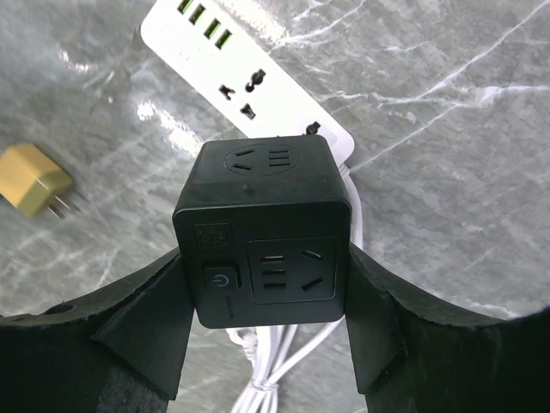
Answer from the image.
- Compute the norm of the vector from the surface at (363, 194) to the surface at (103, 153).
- 21.5 centimeters
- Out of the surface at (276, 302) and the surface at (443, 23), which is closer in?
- The surface at (276, 302)
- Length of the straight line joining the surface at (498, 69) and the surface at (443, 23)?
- 5.1 centimeters
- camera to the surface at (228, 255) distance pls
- 11.7 centimeters
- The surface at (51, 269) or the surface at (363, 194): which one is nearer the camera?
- The surface at (363, 194)
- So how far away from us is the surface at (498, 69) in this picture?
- 23.6 centimeters
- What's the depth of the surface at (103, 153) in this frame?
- 27.7 centimeters
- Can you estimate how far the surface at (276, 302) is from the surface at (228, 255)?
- 2.8 centimeters
